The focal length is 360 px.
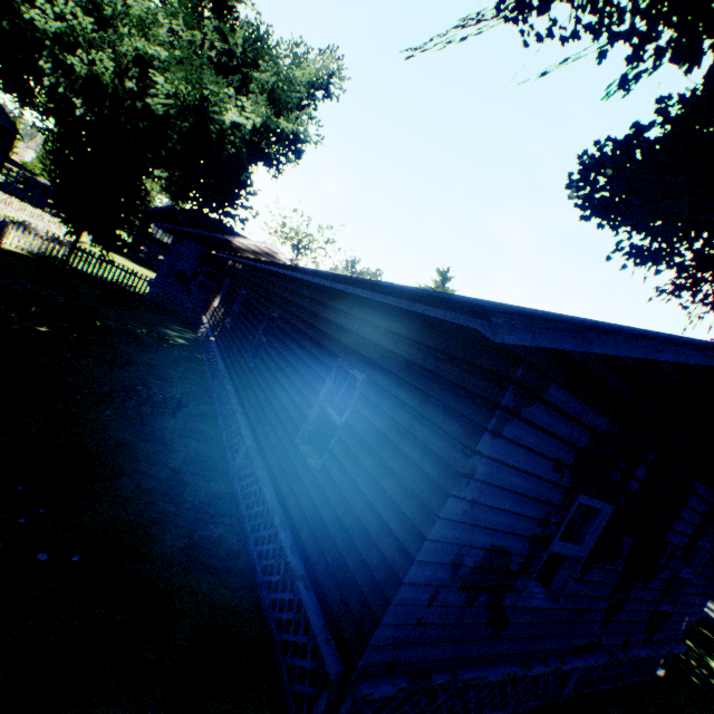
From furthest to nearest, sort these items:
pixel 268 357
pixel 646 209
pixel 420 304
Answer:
pixel 646 209
pixel 268 357
pixel 420 304

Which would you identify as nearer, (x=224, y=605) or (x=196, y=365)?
(x=224, y=605)

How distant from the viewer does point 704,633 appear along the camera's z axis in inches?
547

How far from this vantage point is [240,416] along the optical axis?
8398 millimetres

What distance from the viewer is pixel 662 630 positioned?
7.53m

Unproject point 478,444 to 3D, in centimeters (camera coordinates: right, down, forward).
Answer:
(110, 80, 325)

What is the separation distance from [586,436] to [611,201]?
17.1 metres

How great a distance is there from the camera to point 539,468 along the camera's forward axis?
3.79m

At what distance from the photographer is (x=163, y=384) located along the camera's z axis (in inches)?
428

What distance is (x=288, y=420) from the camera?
6551mm

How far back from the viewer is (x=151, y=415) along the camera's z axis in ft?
28.5

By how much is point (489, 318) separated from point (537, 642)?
5.39 m

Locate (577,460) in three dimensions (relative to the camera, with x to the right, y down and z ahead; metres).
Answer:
(2.52, 1.18, 4.09)

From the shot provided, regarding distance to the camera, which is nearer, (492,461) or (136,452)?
(492,461)

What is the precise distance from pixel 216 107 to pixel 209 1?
9.37 m

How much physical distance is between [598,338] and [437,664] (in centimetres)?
391

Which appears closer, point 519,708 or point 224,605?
point 224,605

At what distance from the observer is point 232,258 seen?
1138 cm

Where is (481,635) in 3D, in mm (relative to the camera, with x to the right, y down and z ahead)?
(1475, 3301, 4234)

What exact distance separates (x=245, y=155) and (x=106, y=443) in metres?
35.0

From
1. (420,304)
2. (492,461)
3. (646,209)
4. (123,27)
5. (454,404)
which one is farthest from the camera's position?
(123,27)

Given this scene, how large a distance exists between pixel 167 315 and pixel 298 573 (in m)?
20.3

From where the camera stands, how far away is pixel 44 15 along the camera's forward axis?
84.7 ft
